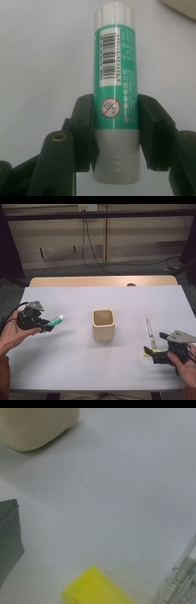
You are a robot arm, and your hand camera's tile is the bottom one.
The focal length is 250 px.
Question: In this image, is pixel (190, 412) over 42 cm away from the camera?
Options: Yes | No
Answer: No

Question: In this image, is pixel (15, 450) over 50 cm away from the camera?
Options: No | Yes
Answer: No

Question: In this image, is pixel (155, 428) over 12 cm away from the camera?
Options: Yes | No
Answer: Yes

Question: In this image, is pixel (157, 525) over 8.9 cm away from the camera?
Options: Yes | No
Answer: Yes

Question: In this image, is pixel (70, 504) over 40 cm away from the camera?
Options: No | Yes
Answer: No

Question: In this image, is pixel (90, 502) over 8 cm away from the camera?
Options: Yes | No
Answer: Yes

